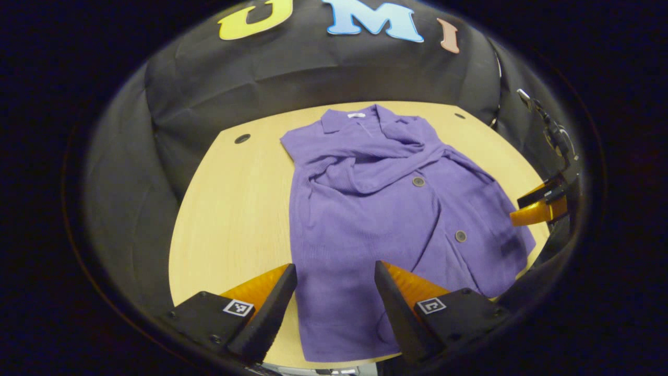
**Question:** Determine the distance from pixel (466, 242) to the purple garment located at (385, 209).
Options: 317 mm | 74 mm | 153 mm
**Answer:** 153 mm

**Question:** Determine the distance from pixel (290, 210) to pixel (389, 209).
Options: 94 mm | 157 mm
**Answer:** 157 mm

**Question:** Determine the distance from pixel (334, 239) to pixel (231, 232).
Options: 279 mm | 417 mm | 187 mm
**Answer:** 187 mm

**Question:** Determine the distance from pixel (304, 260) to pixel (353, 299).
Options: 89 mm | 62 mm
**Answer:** 89 mm

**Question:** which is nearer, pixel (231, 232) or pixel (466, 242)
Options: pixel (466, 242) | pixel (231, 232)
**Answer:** pixel (466, 242)

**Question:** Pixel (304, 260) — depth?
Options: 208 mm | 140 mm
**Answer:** 208 mm

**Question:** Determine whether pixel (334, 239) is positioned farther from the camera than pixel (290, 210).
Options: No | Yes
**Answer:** No

